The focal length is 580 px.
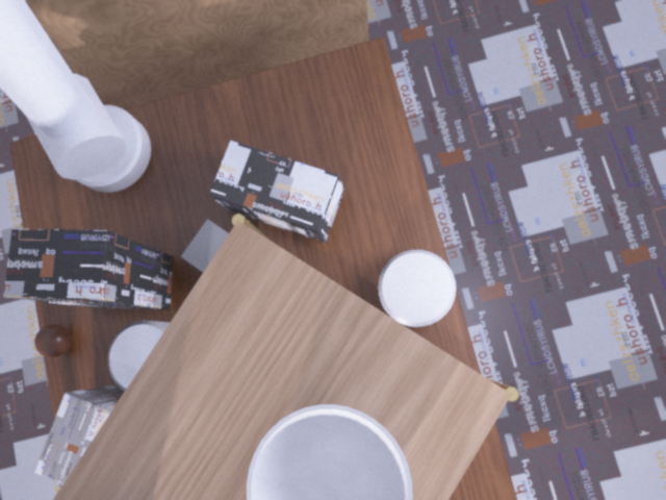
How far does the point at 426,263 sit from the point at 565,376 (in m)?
1.034

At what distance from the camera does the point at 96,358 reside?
69.8 cm

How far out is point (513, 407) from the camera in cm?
149.8

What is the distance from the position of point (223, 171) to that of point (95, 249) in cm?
16.8

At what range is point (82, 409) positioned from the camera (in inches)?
22.10

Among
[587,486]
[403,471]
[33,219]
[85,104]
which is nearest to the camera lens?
[403,471]

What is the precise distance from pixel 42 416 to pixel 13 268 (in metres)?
1.258

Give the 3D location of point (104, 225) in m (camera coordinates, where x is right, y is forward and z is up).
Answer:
(-0.284, 0.724, 0.030)

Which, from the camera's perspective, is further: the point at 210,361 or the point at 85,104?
the point at 85,104

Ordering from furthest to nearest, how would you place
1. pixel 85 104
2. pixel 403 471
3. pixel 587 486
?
pixel 587 486 → pixel 85 104 → pixel 403 471

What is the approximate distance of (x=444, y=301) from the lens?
637 mm

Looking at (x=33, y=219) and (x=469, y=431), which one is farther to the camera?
(x=33, y=219)

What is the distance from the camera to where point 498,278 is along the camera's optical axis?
5.092 feet

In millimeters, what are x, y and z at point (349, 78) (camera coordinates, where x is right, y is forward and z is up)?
(20, 724, 213)

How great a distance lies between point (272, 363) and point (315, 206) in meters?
0.239

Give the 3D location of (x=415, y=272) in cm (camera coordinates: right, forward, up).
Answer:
(9.2, 64.5, -2.5)

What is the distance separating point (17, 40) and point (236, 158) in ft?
0.792

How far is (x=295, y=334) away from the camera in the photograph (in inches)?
16.93

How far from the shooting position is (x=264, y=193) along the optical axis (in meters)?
0.635

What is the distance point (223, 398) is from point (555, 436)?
1.285m

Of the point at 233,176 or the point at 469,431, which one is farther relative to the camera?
the point at 233,176

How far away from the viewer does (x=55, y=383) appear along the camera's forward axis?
69.8cm

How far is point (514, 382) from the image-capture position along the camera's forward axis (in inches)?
59.34
